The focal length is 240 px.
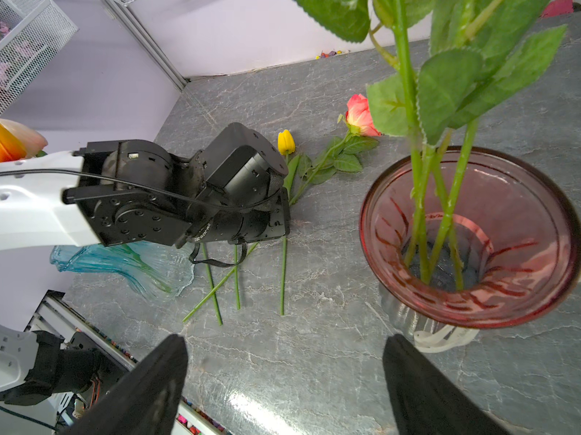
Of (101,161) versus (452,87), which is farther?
(101,161)

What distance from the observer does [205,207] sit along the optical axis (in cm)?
20.8

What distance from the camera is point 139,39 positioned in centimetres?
71.7

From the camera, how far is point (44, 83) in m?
0.56

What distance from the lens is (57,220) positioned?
0.556 ft

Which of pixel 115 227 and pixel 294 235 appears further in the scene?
pixel 294 235

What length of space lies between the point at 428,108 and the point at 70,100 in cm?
84.2

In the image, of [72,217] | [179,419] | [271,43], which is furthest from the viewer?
[271,43]

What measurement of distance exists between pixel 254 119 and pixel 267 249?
32.7 cm

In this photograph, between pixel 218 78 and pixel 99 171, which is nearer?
pixel 99 171

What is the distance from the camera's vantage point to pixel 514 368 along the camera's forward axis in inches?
10.29

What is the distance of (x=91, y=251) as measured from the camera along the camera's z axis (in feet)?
1.01

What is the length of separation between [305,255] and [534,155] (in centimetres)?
33.5

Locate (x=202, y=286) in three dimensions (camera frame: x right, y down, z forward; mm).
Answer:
(-164, 118, 449)

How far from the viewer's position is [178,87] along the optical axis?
0.84m

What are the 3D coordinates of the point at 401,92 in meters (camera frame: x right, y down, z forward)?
(0.062, -0.066, 0.138)

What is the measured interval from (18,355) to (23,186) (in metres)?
0.33

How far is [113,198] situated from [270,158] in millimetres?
125

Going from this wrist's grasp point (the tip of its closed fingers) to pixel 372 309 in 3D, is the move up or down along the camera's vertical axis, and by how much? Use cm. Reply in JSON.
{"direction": "down", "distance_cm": 6.5}

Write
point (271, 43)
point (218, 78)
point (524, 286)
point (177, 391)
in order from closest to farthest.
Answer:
point (177, 391) → point (524, 286) → point (271, 43) → point (218, 78)

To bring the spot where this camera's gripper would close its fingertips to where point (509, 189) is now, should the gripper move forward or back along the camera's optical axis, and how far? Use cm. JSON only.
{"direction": "forward", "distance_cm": 4.4}

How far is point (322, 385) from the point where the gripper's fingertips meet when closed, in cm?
27.0

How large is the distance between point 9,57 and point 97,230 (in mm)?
521

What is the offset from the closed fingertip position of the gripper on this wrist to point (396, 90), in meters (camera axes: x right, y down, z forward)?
(0.063, -0.116, 0.043)

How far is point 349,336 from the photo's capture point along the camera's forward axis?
32.8cm

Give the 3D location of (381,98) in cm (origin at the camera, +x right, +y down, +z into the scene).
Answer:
(5.4, -6.6, 14.5)

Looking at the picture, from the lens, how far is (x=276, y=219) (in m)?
0.29
